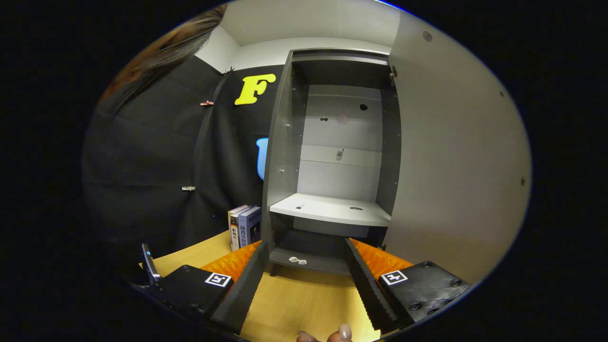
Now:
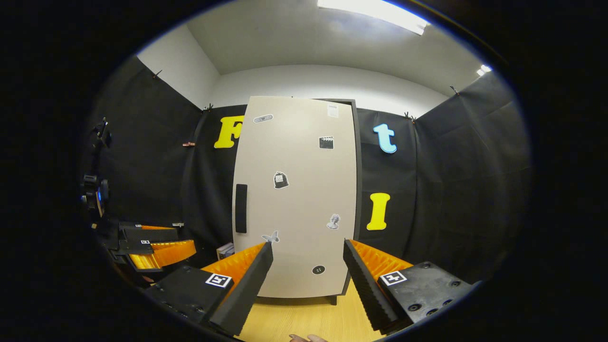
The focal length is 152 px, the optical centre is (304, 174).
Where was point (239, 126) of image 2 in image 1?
[263, 83]
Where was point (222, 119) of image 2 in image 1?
[244, 79]
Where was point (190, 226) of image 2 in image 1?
[201, 190]
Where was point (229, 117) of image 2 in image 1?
[252, 76]
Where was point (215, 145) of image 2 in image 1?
[236, 102]
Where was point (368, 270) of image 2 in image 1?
on the gripper
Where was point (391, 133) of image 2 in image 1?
hidden
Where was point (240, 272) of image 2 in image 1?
on the gripper
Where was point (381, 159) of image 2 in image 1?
hidden
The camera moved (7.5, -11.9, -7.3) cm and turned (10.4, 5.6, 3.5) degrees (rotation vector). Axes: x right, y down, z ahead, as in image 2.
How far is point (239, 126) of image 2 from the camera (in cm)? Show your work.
Match in image 1: (263, 83)
Lens distortion: too large to triangulate
Depth by eye ~ 97.4 cm
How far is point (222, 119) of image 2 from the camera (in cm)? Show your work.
Match in image 1: (244, 79)
Lens distortion: too large to triangulate
Depth by eye ~ 99.3 cm
